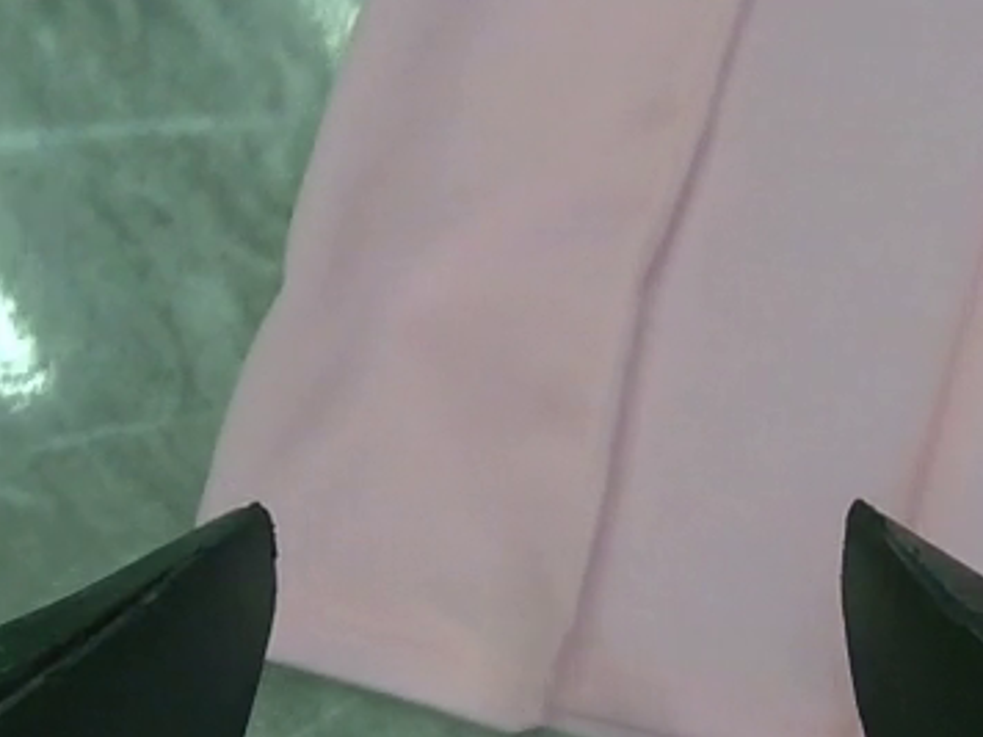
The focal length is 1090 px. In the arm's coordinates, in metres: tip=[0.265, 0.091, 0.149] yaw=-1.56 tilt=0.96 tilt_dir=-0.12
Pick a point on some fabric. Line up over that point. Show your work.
Fabric: pixel (818, 128)
Spot straight below the gripper: (478, 511)
Error right in the image ≈ 0.093 m
Error up in the image ≈ 0.106 m
Image right, in the arm's axes = (cos(yaw), sin(yaw)) = (cos(-1.56), sin(-1.56)) = (0.011, -1.000)
Image up, in the arm's axes = (-sin(yaw), cos(yaw)) = (1.000, 0.011)
Move = error right · image right + error up · image up = 0.093 · (0.011, -1.000) + 0.106 · (1.000, 0.011) = (0.107, -0.092) m
Target = tip + move = (0.265, 0.091) + (0.107, -0.092) = (0.372, -0.001) m
Distance to move = √(0.107² + (-0.092)²) = 0.141 m
Lined up to begin with (within 0.02 m)? 0.141 ≥ 0.02, so no
